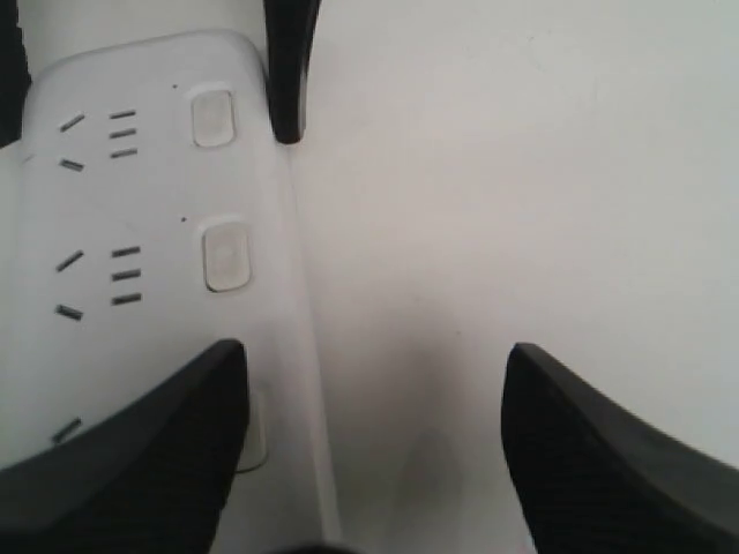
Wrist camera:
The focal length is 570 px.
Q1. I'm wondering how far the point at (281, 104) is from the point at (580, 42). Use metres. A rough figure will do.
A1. The straight-line distance between the point at (580, 42) and the point at (281, 104) is 0.11 m.

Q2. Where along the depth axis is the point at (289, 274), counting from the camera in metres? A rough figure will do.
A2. The point at (289, 274) sits 0.15 m from the camera.

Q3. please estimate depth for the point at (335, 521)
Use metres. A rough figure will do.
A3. The z-distance from the camera to the point at (335, 521) is 0.14 m.

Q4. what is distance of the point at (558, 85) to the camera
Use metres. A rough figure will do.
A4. The point at (558, 85) sits 0.19 m from the camera.

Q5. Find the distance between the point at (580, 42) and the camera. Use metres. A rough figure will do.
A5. In camera coordinates, the point at (580, 42) has a depth of 0.19 m.

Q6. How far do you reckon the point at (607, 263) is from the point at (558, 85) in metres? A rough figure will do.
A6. Measured in 3D, the distance from the point at (607, 263) to the point at (558, 85) is 0.06 m.

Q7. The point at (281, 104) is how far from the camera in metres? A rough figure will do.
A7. The estimated depth of the point at (281, 104) from the camera is 0.16 m.

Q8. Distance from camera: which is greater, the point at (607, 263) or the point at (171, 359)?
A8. Seen from the camera, of the point at (607, 263) and the point at (171, 359) the further one is the point at (607, 263).

